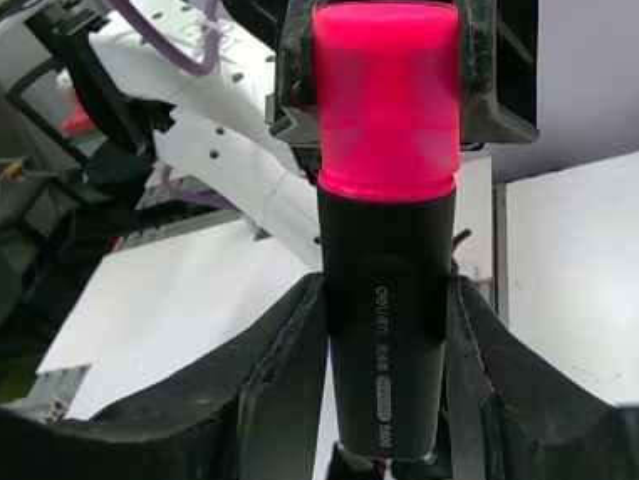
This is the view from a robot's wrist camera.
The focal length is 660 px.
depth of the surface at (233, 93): 382mm
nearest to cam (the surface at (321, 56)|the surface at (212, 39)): The surface at (321, 56)
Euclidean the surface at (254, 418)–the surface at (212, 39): 357mm
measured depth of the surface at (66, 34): 444mm
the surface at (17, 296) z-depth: 2065mm
